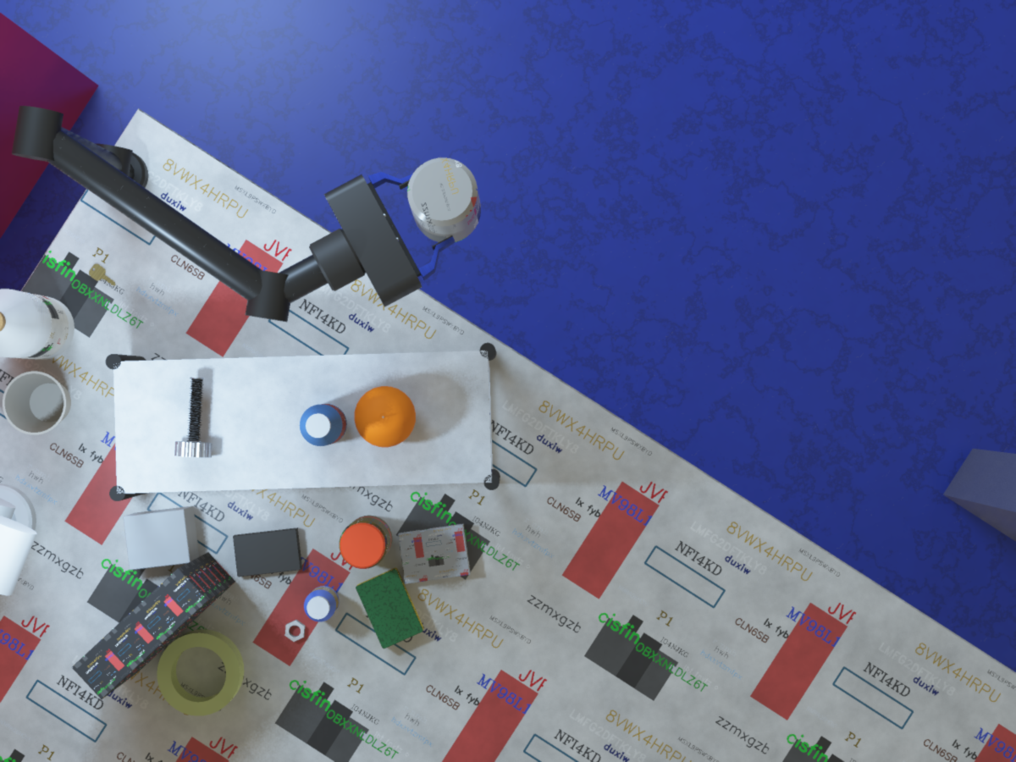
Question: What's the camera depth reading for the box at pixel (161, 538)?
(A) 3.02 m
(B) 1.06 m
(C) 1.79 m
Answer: (A)

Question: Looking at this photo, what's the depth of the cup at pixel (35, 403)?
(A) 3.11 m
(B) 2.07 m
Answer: (A)

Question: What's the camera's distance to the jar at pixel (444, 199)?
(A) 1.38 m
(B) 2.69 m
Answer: (B)

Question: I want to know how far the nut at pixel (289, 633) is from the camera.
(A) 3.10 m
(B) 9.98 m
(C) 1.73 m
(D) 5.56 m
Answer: (A)

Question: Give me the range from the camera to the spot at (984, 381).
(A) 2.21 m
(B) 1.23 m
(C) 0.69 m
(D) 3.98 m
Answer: (D)

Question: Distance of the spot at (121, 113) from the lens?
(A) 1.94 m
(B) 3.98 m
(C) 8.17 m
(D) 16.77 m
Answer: (B)

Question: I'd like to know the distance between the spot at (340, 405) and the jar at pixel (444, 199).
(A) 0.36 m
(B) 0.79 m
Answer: (A)

